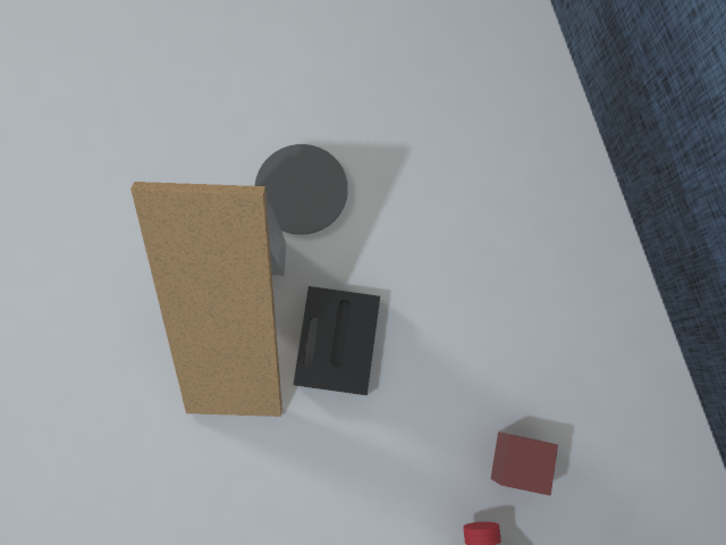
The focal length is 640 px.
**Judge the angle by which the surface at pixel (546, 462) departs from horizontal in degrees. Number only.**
0

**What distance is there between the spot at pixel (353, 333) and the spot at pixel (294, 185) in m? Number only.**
0.152

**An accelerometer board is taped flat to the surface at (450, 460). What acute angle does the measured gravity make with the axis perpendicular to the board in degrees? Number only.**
0

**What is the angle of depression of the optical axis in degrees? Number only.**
79

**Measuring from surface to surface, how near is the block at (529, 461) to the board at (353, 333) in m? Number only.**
0.122

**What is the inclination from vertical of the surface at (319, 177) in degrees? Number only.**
90

